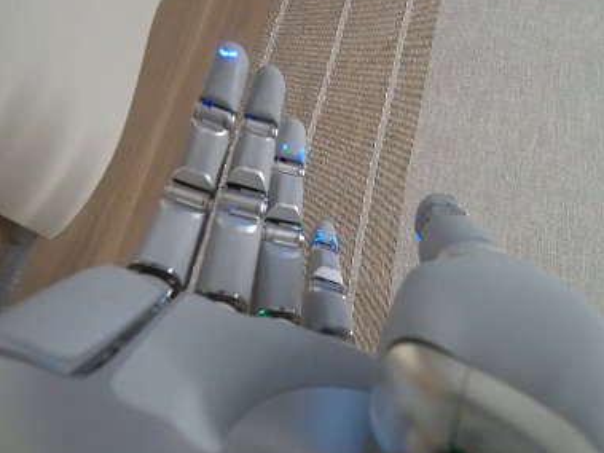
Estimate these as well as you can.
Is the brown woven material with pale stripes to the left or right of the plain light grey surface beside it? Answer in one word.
Left

Check whether the spot at x=558, y=94 lies at a greater depth than the spot at pixel x=80, y=257. Answer in JSON.
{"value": true}

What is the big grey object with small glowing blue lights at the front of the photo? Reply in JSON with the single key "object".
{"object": "robot hand"}

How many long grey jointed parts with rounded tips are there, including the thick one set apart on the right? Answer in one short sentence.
There are five of them.

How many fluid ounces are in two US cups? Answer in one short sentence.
Two US cups hold 16 US fluid ounces.

